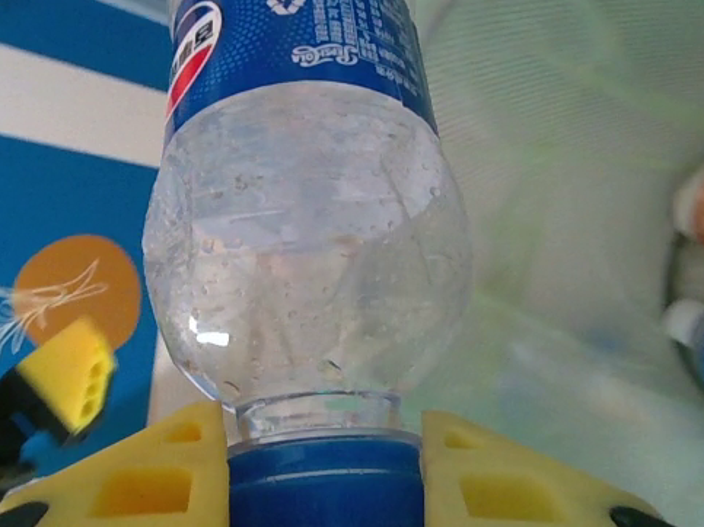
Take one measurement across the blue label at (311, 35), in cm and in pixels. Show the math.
True size: about 4.9 cm
Endpoints: (173, 38), (415, 33)
Size in the image = sqrt((415 - 173)^2 + (38 - 33)^2) = 242 px
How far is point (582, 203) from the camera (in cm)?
32.0
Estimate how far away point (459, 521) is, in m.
0.060
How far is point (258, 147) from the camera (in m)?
0.089
